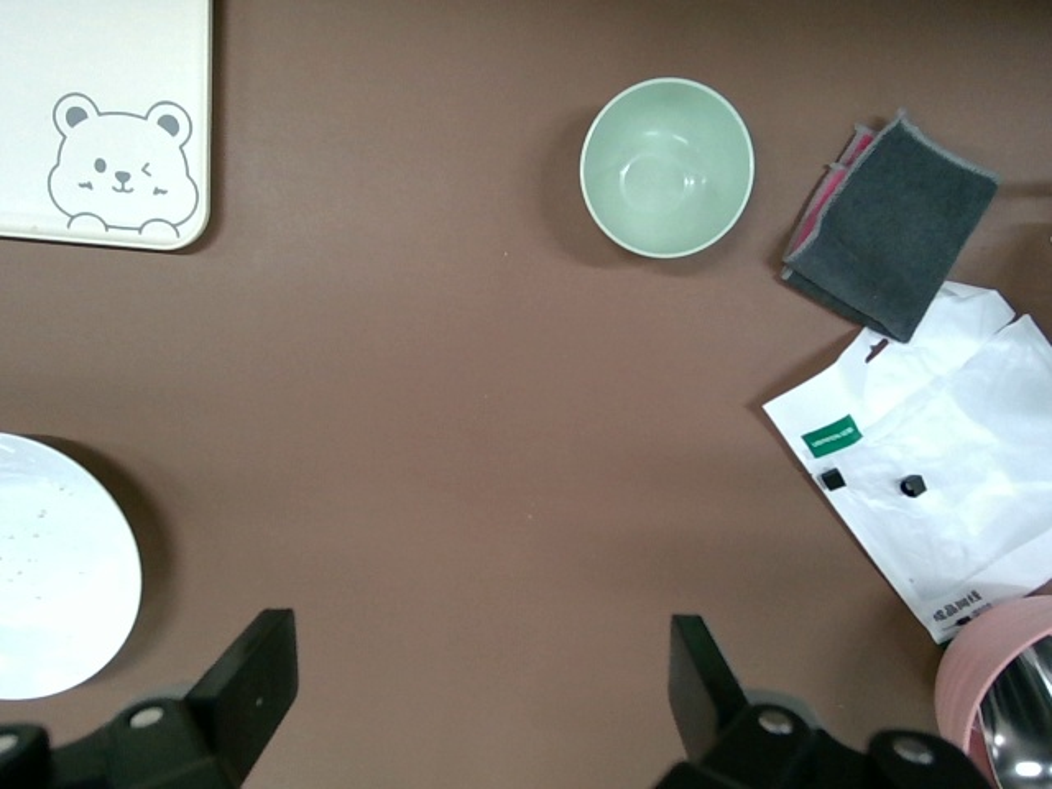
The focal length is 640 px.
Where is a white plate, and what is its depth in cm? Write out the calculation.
Pixel: (71, 571)
Endpoints: (70, 461), (70, 687)
Size in pixels = 687 - 461 = 226 px
Physical size ~ 18.9 cm
Distance = focal length * physical size / size in pixels = 640 * 18.9 / 226 = 53.5 cm
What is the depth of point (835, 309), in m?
0.505
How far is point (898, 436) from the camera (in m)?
0.515
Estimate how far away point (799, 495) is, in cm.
53.0
